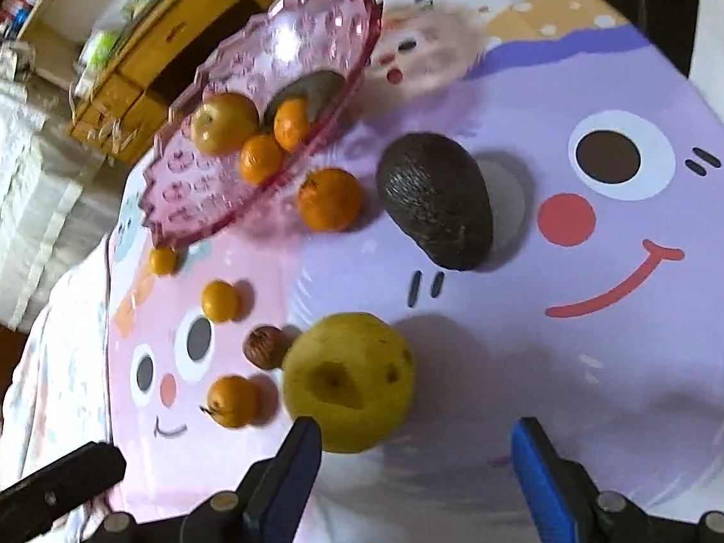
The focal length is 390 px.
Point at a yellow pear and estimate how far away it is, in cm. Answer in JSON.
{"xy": [349, 381], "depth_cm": 17.8}
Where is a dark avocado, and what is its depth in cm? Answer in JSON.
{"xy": [436, 199], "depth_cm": 18.5}
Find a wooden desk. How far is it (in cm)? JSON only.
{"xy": [160, 41], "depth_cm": 77.9}
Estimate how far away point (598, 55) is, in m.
0.209
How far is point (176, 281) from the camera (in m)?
0.346
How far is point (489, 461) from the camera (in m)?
0.195
